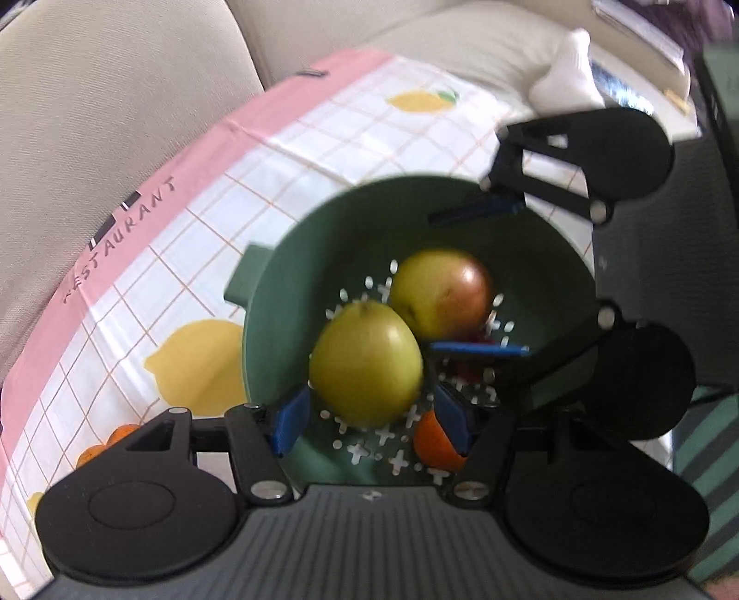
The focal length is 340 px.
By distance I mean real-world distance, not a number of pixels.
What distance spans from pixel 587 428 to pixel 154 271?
0.31m

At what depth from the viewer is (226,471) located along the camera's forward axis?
7.73 inches

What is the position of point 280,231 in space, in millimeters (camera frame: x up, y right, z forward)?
(62, -73, 266)

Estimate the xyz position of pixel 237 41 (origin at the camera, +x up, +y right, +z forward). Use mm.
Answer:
(336, -169, 313)

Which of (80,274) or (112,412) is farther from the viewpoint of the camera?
(80,274)

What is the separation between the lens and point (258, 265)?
0.16 metres

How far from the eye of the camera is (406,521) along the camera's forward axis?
0.169 feet

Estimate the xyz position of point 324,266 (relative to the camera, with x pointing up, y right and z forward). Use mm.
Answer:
(25, -28, 204)

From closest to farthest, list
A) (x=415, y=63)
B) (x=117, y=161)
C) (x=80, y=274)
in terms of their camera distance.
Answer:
(x=80, y=274) → (x=117, y=161) → (x=415, y=63)

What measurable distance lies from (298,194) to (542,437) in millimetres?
260

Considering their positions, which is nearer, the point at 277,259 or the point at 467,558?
the point at 467,558

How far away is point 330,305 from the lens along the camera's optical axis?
0.23 metres

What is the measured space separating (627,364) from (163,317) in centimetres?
29.3

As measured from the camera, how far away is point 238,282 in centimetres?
15.9

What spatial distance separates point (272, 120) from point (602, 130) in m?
0.33

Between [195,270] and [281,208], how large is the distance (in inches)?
3.48

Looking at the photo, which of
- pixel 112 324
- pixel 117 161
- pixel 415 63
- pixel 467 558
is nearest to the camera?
pixel 467 558

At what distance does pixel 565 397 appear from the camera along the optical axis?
118mm

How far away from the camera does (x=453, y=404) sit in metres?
0.12

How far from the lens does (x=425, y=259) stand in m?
0.20

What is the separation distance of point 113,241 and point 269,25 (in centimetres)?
33.4

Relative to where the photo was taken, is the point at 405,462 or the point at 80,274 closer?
the point at 405,462

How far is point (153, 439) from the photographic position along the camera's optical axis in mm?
76
